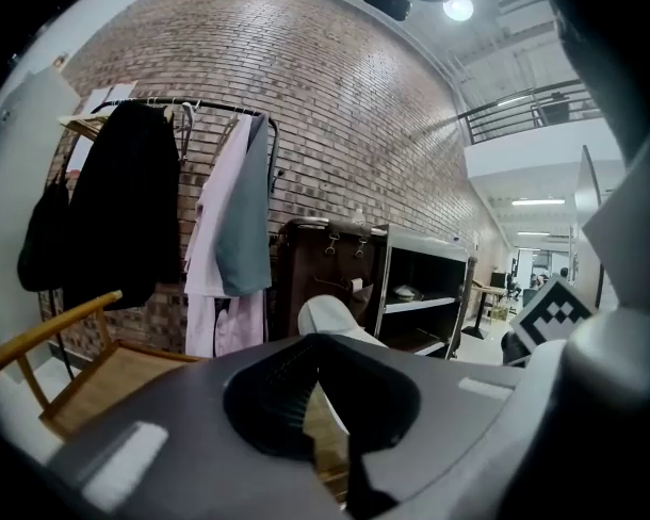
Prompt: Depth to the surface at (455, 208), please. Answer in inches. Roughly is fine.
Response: The depth is 69 inches.

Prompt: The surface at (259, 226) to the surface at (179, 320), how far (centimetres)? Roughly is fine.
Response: Just about 72 centimetres.

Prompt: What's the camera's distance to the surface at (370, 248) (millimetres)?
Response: Around 536 millimetres.

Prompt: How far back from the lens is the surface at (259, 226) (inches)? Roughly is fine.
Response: It's roughly 14 inches from the lens.

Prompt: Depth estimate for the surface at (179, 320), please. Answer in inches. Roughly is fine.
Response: It's about 23 inches away.

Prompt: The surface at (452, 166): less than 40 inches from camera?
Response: no

